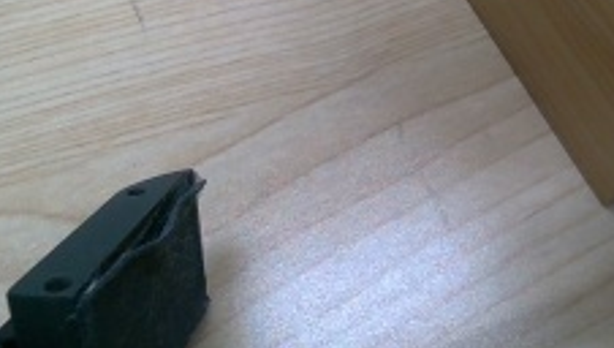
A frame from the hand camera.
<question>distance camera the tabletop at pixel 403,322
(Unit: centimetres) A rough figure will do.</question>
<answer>10</answer>
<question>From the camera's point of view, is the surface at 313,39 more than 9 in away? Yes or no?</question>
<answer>No</answer>
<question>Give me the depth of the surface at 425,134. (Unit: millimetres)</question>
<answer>116</answer>
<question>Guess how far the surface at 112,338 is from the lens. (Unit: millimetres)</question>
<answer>67</answer>
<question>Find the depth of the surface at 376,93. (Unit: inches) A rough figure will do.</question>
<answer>5</answer>
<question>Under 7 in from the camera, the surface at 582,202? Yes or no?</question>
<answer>Yes</answer>
